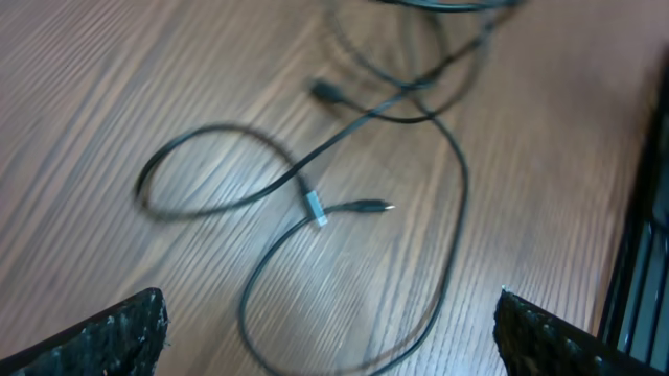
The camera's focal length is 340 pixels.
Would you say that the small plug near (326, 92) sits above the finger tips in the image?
yes
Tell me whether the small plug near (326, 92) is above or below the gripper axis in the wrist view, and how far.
1.5cm up
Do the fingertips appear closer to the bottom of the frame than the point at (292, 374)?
no
